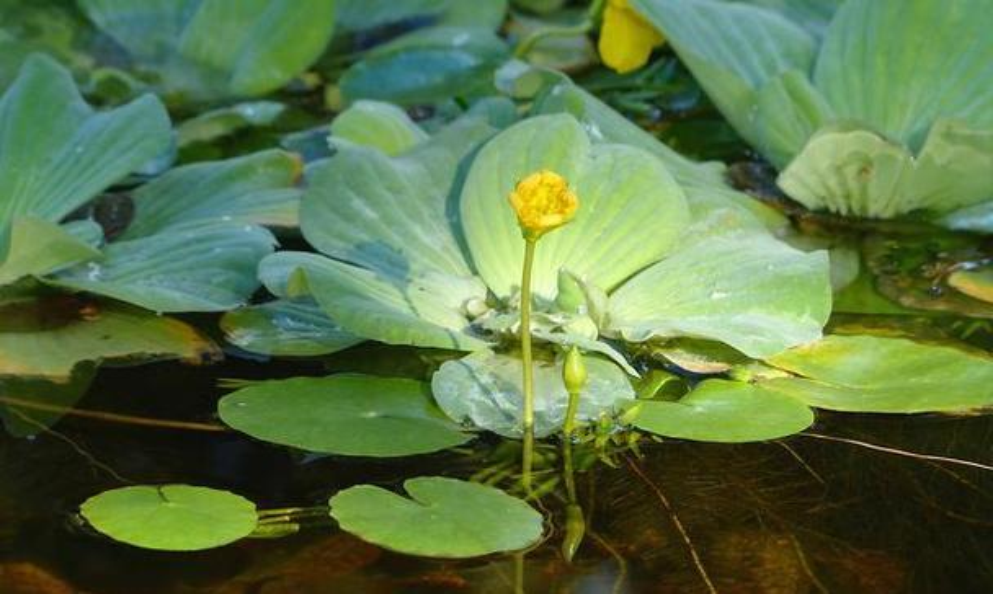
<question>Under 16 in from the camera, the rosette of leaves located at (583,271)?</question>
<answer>nope</answer>
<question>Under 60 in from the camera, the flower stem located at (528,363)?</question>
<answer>yep</answer>
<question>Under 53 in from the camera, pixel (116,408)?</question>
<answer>yep</answer>
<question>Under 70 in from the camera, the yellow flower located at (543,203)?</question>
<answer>yep</answer>
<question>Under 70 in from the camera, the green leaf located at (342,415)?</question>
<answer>yep</answer>
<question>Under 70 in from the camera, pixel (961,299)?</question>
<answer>yep</answer>
